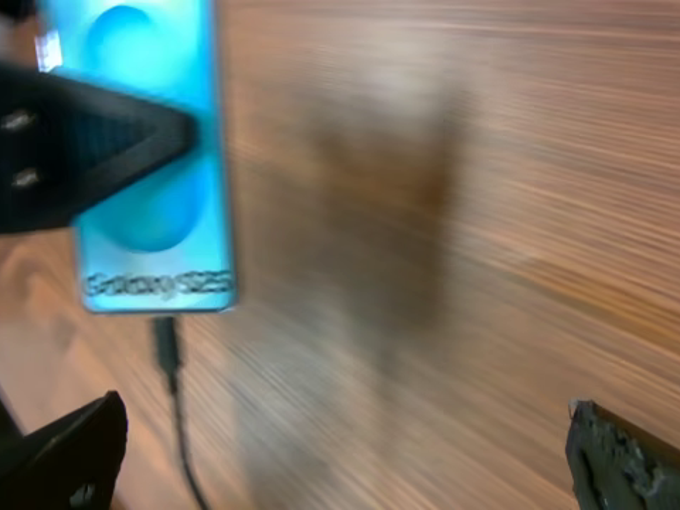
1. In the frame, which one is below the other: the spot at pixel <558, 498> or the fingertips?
The spot at pixel <558, 498>.
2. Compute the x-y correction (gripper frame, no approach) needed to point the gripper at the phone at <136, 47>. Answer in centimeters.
Left: 7.9 centimeters, up: 7.0 centimeters.
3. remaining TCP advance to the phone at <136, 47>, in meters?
About 0.112 meters.
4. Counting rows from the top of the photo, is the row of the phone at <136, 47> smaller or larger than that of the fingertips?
Smaller.
